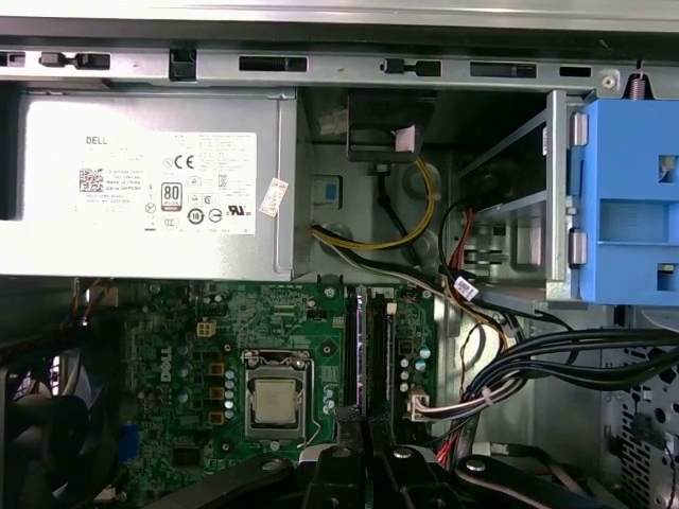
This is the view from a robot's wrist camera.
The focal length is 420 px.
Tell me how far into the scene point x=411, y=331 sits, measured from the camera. 0.312 meters.
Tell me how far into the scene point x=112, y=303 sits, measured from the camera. 0.284 meters.
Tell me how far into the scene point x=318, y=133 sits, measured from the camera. 0.247 meters.
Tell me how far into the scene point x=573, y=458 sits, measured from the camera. 0.328 meters.
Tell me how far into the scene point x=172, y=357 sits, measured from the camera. 0.313 meters.
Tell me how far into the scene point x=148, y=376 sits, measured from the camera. 0.313 meters.
